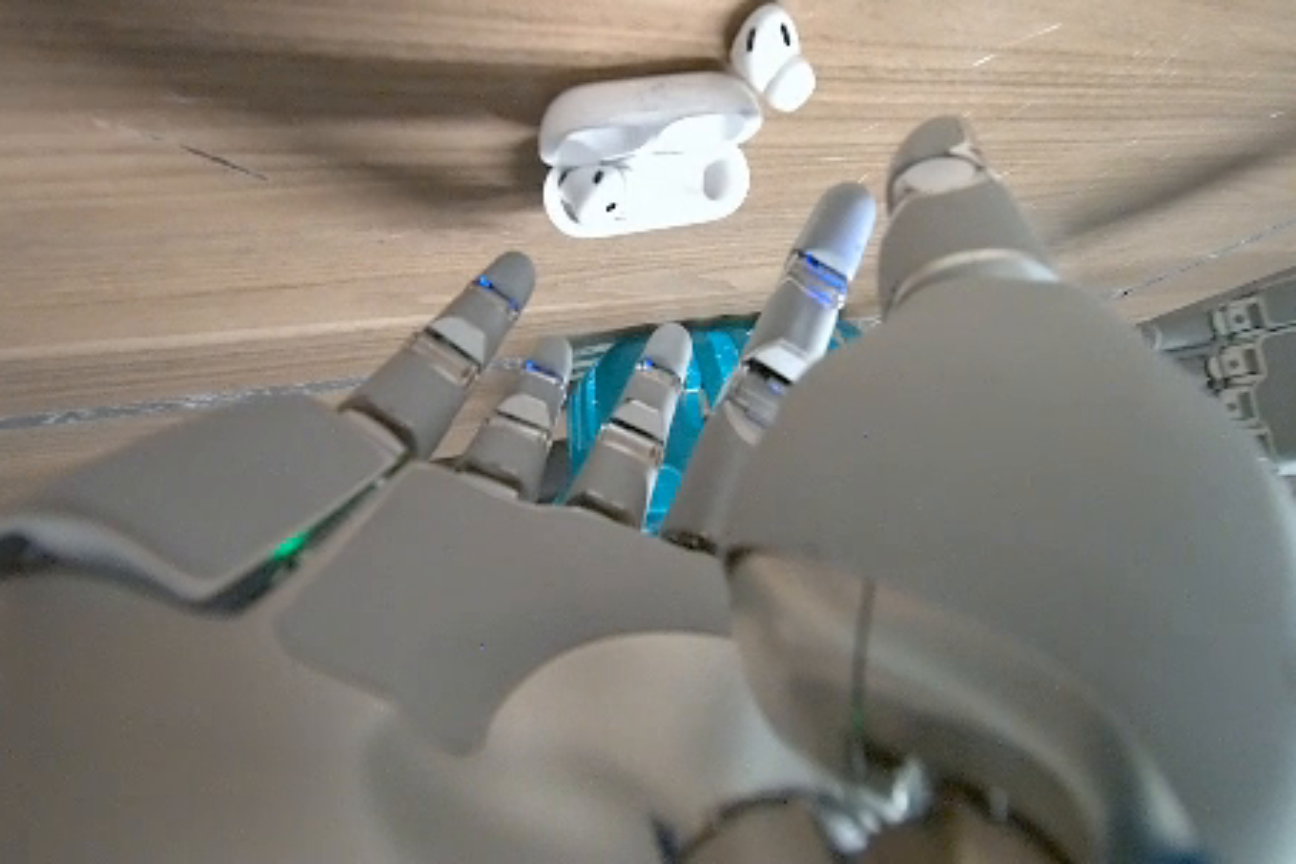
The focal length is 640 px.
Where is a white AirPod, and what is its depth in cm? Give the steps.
Position in the image: (773, 67)
Edge pixels: (743, 23), (811, 92)
Apparent size = sqrt((811 - 743)^2 + (92 - 23)^2) = 97 px
Real size ≈ 2.3 cm
Depth = focal length * real size / apparent size = 640 * 2.3 / 97 = 15.2 cm
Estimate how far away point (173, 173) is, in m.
0.164
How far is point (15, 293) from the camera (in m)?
0.198
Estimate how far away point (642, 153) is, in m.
0.175
